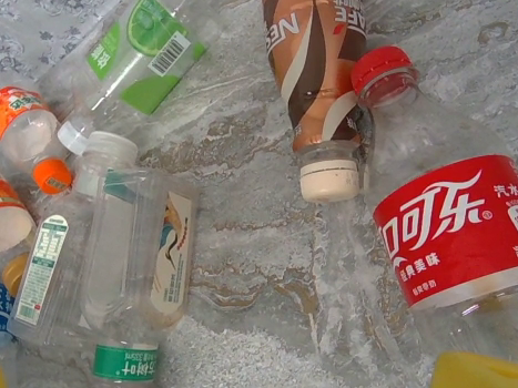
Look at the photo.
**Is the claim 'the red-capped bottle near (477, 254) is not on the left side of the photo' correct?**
yes

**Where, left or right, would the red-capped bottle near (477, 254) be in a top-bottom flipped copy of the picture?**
right

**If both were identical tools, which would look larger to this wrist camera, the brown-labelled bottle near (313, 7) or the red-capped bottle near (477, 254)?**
the red-capped bottle

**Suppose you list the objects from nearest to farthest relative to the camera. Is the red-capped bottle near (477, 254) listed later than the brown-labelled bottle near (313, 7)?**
no

